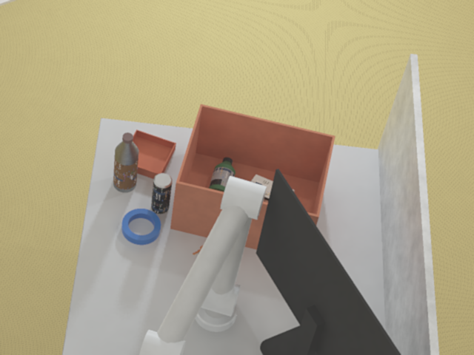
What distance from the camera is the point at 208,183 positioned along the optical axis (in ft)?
10.873

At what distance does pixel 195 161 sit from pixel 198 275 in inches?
26.31

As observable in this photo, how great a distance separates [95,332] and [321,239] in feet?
2.379

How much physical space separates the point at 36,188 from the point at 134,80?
65.3 cm

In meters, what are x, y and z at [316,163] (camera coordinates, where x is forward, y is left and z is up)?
(3.301, -0.236, 0.041)

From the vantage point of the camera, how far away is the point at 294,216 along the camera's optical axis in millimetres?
2718

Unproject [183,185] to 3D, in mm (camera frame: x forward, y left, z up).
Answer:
(3029, 146, -21)

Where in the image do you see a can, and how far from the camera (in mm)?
(161, 193), 3143 mm

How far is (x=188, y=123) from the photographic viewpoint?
169.72 inches

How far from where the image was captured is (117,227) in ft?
10.436

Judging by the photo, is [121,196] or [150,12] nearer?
[121,196]

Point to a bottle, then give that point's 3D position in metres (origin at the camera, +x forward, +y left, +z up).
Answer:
(126, 164), at (3.154, 0.314, 0.037)

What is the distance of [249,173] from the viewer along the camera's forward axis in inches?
132.08

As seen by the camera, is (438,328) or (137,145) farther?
(438,328)

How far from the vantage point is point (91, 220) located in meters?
3.184

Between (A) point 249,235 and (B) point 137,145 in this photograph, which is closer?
(A) point 249,235

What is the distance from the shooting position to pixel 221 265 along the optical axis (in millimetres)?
2776

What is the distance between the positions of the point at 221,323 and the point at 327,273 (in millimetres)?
458

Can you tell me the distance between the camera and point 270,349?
2986mm
